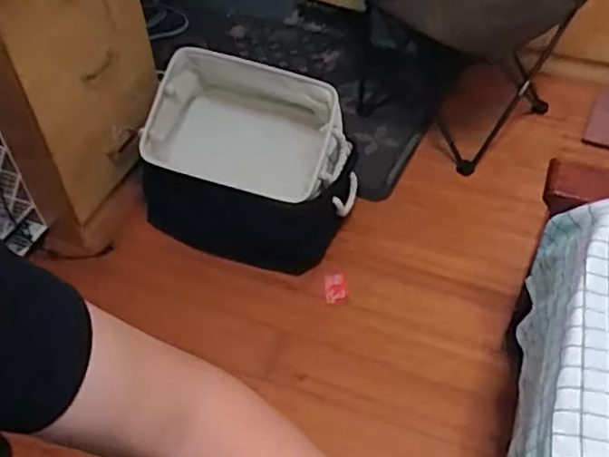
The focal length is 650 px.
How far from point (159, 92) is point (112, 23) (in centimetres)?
21.4

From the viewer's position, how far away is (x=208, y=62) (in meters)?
1.50

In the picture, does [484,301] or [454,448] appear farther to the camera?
[484,301]

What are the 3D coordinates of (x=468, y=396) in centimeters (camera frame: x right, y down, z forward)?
(32.9, 33.8, 129.7)

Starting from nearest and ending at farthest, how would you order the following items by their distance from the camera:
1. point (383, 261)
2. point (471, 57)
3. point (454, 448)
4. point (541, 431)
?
point (541, 431), point (454, 448), point (383, 261), point (471, 57)

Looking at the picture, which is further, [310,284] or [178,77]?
[178,77]

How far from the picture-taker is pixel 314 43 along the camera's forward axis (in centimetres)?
221.0

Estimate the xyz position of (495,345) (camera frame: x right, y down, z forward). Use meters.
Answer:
(0.401, 0.245, 1.357)

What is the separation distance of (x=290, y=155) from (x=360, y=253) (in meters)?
0.29

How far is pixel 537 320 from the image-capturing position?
0.98 metres

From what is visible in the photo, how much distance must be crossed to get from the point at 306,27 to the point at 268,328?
1.18m

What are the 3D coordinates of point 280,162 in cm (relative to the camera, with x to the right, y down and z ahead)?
(-5.8, -15.8, 155.7)

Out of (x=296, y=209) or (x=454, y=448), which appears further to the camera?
(x=296, y=209)

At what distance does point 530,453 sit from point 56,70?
47.13 inches

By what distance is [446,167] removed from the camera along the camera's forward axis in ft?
5.72

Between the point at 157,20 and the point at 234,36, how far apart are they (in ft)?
1.02

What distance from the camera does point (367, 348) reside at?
4.486 feet

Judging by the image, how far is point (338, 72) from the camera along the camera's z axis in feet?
6.81

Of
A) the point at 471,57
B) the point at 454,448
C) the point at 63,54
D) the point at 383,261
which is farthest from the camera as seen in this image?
the point at 471,57

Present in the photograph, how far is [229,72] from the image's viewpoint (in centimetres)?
150.5

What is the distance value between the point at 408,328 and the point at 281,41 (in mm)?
1204

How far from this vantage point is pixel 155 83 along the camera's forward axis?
4.752ft

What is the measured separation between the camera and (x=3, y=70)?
1.20m
